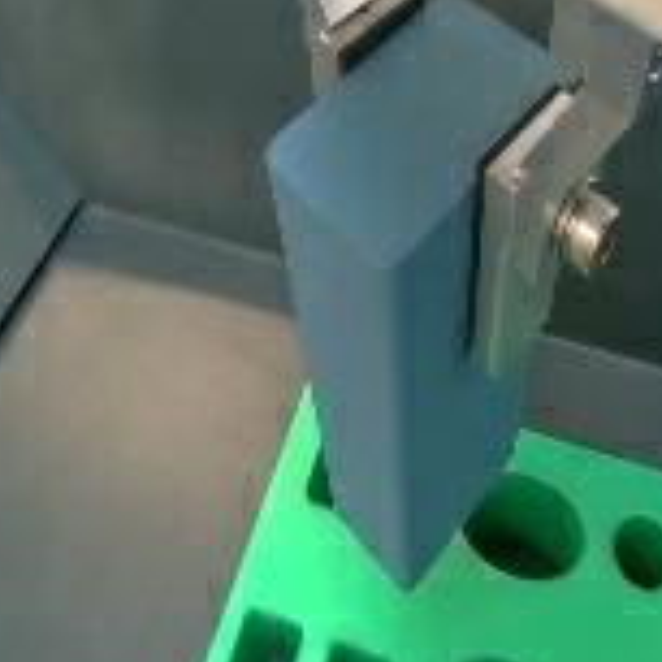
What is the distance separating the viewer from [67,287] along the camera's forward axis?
0.463 m

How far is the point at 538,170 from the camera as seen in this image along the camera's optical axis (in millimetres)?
107

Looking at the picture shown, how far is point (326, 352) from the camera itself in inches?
5.38

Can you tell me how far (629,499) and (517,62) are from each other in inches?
8.25

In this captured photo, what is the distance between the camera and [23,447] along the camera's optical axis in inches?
15.88

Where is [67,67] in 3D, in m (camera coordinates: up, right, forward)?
(0.119, -0.159, 0.439)

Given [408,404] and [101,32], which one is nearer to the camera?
[408,404]

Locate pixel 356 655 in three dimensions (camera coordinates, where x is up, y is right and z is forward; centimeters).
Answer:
(-10.2, 1.1, 27.5)

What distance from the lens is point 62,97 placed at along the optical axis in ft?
1.494

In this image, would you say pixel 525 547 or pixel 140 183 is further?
pixel 140 183

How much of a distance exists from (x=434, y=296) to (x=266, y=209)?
1.080 feet

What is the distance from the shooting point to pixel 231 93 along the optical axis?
0.401 metres

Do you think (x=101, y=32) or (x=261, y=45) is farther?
(x=101, y=32)

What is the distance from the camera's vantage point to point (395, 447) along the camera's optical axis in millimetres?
136

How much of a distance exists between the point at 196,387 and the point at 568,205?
324 mm

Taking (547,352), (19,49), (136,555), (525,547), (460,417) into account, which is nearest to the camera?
(460,417)

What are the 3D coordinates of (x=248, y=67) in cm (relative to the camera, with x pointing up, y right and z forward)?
(10.9, -4.4, 38.9)

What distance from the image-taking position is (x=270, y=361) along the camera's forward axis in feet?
1.346

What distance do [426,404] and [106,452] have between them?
30.3 centimetres

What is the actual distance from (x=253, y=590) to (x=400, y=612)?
6.4cm

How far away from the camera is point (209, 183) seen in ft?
1.456

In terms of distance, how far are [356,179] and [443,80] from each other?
24 mm

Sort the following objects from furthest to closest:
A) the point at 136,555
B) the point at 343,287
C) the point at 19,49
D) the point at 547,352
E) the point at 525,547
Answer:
the point at 19,49, the point at 547,352, the point at 136,555, the point at 525,547, the point at 343,287
